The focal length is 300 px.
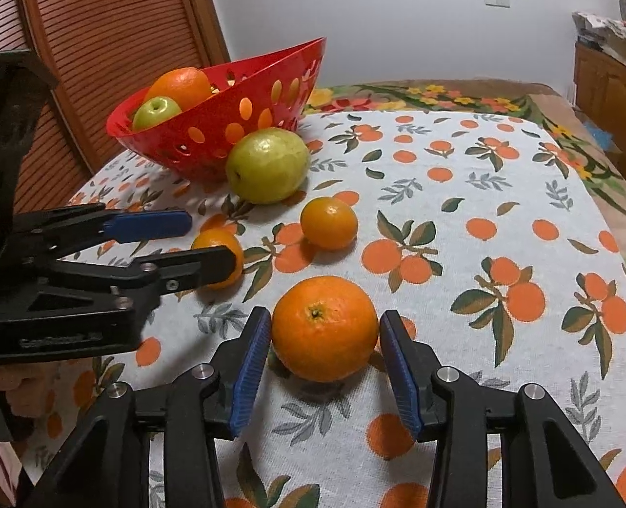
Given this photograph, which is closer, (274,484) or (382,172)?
(274,484)

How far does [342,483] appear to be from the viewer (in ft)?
0.32

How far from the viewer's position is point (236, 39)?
5.961ft

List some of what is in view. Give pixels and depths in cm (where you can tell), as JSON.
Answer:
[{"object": "table", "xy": [505, 188], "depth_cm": 19.3}, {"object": "slatted wooden door", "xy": [105, 23]}, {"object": "red perforated basket", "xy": [197, 145], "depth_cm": 21.3}, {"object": "large green pear", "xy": [268, 165], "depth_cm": 19.9}]

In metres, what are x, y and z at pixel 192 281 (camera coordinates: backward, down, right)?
(-0.128, 0.013, -0.054)

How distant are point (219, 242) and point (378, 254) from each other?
0.10 m

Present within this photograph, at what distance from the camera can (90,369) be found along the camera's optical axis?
158mm

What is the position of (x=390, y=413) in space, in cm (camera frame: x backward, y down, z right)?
(-11.5, 7.0, 3.3)

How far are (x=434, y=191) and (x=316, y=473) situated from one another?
19.6 centimetres

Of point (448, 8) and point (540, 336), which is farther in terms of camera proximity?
point (448, 8)

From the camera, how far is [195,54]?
39.71 inches

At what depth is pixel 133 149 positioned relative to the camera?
0.715ft

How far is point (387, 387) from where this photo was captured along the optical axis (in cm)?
12.4

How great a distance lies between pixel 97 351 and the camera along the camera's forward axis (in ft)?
0.27

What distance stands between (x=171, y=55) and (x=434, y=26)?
61.95 inches

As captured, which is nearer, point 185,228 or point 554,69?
point 185,228

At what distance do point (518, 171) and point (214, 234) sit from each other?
0.24 m

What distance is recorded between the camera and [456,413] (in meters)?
0.06
